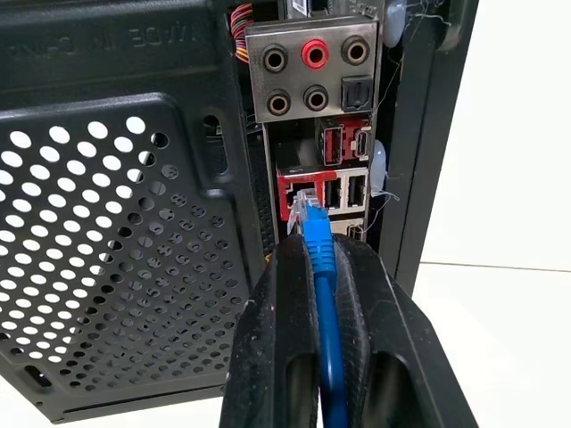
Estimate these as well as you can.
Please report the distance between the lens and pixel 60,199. 11.0 centimetres
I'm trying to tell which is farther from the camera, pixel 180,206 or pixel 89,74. pixel 180,206
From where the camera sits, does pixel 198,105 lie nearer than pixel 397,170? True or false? true
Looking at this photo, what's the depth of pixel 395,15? 9.6 centimetres
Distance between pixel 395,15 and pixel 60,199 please 11.4 centimetres
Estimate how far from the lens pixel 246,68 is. 10.4 centimetres
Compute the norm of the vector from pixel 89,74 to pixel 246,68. 4.2 centimetres
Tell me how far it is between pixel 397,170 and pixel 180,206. 7.6 centimetres
